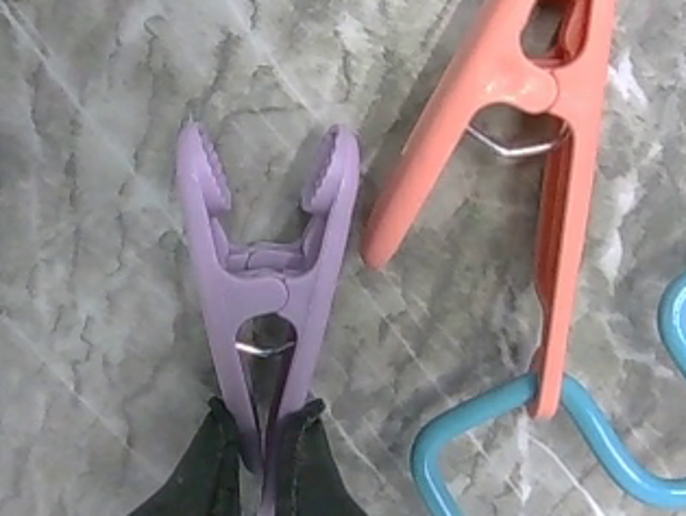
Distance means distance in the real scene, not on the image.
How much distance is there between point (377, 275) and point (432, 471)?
0.04m

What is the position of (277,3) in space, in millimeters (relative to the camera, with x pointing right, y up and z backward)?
(-10, 37, -129)

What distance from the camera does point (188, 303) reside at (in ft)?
0.48

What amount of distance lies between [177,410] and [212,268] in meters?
0.04

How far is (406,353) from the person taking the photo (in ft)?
0.50

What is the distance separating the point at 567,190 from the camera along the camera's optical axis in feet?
0.43

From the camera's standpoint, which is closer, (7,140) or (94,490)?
(7,140)

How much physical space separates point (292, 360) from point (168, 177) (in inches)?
1.40

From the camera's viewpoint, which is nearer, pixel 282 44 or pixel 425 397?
pixel 282 44

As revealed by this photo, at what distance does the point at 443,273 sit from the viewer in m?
0.15

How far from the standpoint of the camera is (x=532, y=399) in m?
0.15

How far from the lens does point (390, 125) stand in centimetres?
13.7

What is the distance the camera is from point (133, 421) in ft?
0.51

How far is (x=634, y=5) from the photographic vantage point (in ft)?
0.43

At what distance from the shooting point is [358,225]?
14.3cm

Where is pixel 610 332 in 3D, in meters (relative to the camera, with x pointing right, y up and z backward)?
(0.047, -0.013, -0.154)

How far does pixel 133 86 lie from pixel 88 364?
1.98 inches

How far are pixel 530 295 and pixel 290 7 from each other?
0.06 meters

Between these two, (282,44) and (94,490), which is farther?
(94,490)

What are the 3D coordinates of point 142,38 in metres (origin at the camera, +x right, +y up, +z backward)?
(-0.030, 0.033, -0.129)
